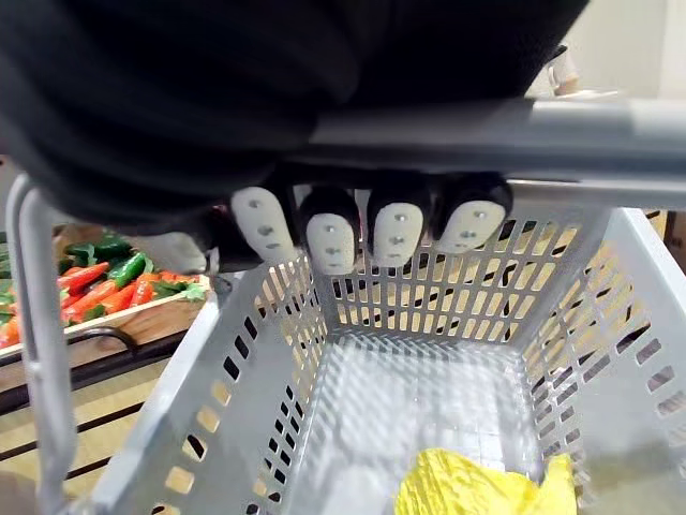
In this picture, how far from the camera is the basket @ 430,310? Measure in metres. 0.361 metres.
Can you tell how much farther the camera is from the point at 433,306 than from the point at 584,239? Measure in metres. 0.141 metres.
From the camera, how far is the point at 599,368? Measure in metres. 0.216 metres.
